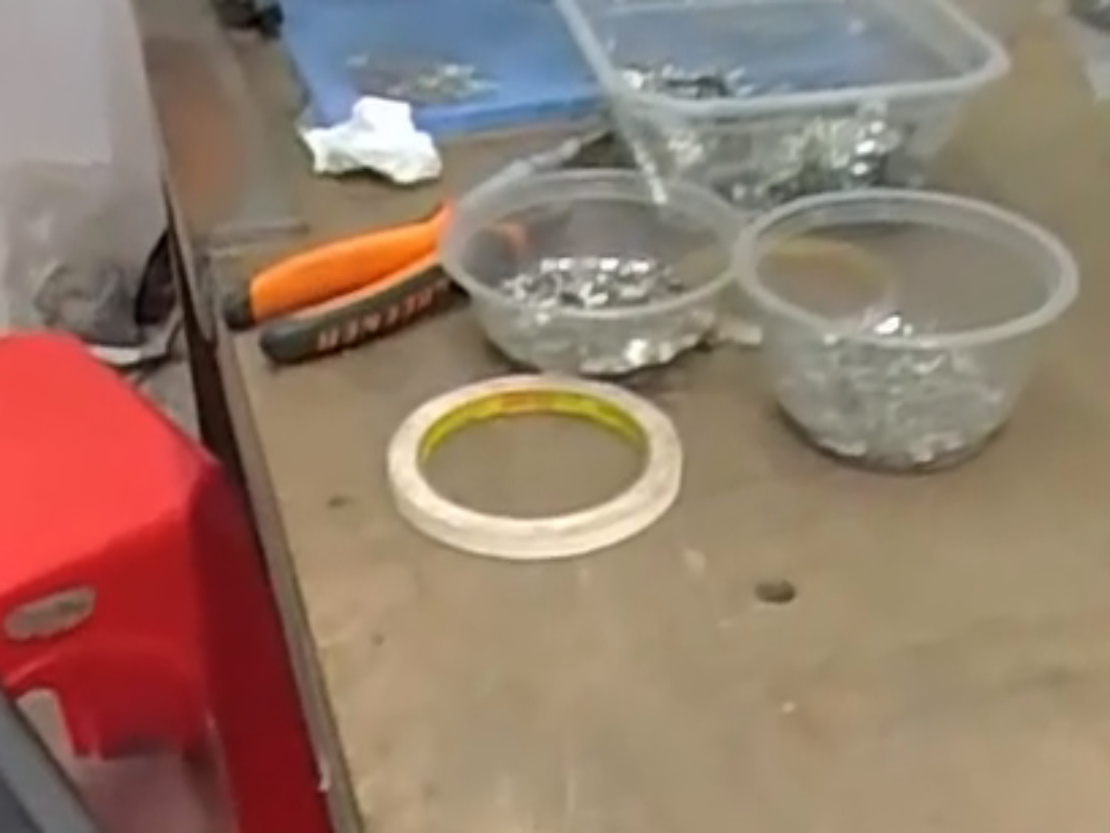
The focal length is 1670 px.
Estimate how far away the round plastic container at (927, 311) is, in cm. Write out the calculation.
Opposite edges: (736, 283), (1079, 283)
Real span ≈ 12.4 cm
Span in the image = 1079 − 736 = 343 px
Depth = focal length × real span / span in the image = 1670 × 12.4 / 343 = 60.4 cm
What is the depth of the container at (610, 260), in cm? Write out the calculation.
Opposite edges: (440, 254), (733, 254)
Real span ≈ 11.6 cm
Span in the image = 733 − 440 = 293 px
Depth = focal length × real span / span in the image = 1670 × 11.6 / 293 = 66.1 cm
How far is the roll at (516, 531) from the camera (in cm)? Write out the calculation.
Opposite edges: (385, 462), (683, 462)
Real span ≈ 10.2 cm
Span in the image = 683 − 385 = 298 px
Depth = focal length × real span / span in the image = 1670 × 10.2 / 298 = 57.2 cm
